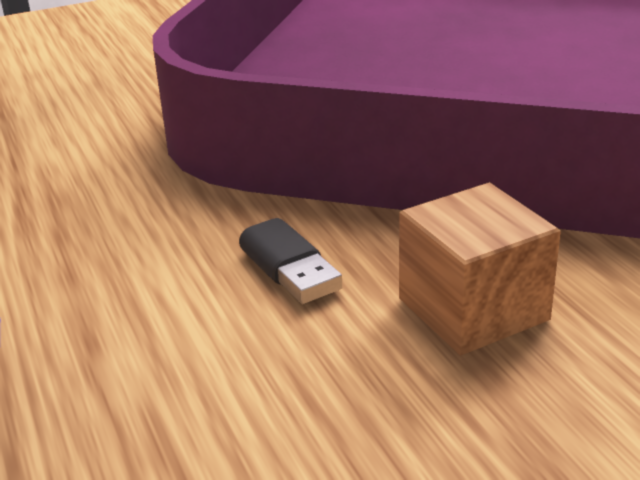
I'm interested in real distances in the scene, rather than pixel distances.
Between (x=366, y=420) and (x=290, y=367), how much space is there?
25 millimetres

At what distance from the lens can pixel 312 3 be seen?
42.4 cm

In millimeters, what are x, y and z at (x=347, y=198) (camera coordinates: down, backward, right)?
(-12, -276, 8)

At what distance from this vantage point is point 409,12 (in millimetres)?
408

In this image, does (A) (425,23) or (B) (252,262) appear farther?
(A) (425,23)

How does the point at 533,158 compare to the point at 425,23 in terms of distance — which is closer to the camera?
the point at 533,158

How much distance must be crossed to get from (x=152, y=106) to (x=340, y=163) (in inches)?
4.02

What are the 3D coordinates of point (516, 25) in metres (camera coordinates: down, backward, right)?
(-0.089, -0.389, 0.081)

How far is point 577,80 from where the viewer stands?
1.109 ft

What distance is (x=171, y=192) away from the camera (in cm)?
28.7

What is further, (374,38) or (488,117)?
(374,38)

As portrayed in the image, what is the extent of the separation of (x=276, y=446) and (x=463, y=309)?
0.167 ft

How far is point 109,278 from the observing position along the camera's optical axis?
24.9cm

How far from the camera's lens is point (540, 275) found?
8.47 inches

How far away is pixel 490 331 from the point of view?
0.216 metres

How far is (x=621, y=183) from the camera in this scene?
0.247 m

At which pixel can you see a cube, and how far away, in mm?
(477, 266), 204 mm

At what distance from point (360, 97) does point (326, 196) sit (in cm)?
3.4
